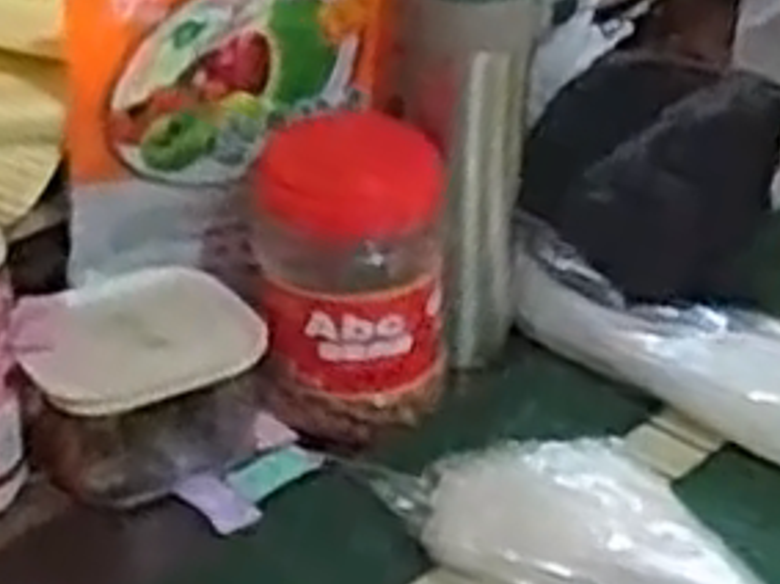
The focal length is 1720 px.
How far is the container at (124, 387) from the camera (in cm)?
84.3
